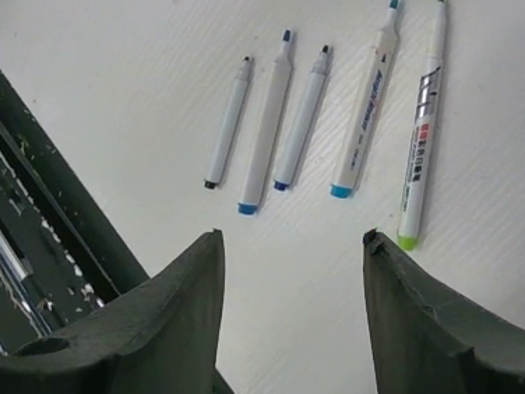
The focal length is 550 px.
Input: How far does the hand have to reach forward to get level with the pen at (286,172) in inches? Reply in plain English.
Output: Roughly 4.8 inches ahead of the tips.
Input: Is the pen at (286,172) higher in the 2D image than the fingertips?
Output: Yes.
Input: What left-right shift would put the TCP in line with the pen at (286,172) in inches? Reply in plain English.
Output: It's 0.2 inches to the left.
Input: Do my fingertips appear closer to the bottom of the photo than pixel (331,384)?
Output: No.
